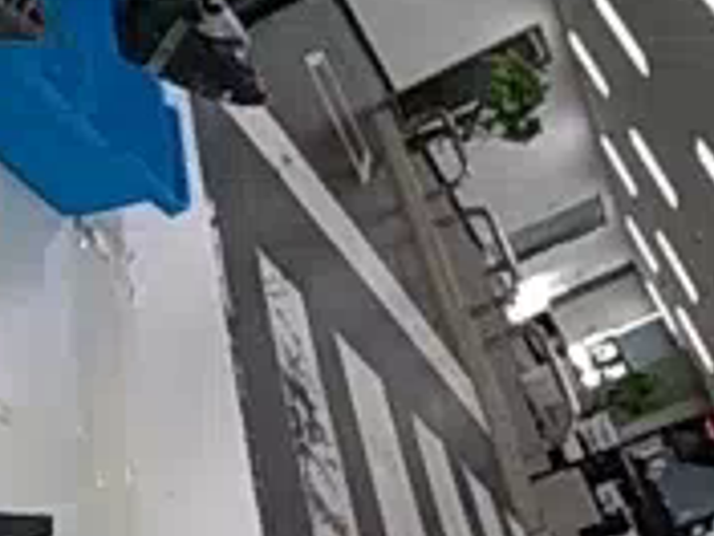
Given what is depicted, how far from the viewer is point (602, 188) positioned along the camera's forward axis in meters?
8.732

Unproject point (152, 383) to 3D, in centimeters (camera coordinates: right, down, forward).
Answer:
(-13.7, 7.8, 59.1)

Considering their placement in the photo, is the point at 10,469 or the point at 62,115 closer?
the point at 10,469

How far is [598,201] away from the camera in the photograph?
875.4 centimetres

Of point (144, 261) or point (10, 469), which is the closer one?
point (10, 469)

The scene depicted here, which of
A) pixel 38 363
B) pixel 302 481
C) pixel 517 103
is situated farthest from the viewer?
pixel 517 103

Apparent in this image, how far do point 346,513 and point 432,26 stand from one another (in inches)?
267.07

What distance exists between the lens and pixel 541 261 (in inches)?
346.75

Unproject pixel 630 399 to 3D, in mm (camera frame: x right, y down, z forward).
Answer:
(2658, 1281, 8501)

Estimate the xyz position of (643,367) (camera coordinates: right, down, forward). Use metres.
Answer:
(2.783, 0.969, 8.523)

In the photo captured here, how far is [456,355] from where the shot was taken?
7266mm

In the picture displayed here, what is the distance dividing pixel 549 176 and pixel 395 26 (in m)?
2.211

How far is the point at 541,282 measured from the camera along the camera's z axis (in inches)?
344.96

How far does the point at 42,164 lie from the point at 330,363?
3.294m

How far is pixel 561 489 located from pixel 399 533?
145.14 inches

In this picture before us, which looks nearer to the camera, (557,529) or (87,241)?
(87,241)

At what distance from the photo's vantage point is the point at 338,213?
17.779ft

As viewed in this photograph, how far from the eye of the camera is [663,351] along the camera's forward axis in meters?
8.525

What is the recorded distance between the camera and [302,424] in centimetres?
314.1

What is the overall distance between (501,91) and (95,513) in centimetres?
864.2

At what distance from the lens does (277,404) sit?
9.827 ft

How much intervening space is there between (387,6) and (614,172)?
285.3 cm

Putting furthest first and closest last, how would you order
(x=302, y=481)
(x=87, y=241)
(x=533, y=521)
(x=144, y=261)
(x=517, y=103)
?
(x=517, y=103)
(x=533, y=521)
(x=302, y=481)
(x=144, y=261)
(x=87, y=241)
